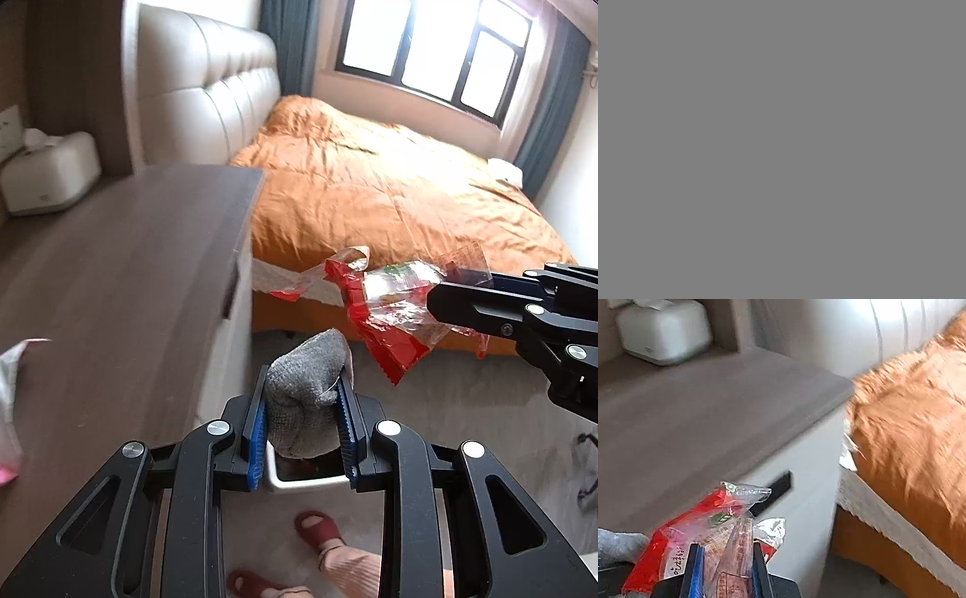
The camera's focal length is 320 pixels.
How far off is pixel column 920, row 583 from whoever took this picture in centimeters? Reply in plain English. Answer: It's about 69.9 cm away.
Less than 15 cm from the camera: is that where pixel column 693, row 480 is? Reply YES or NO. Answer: NO.
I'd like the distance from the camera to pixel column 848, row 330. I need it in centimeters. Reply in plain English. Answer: Looks like 72.2 cm.
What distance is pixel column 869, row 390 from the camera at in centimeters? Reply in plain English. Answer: I'd estimate 77.5 cm.
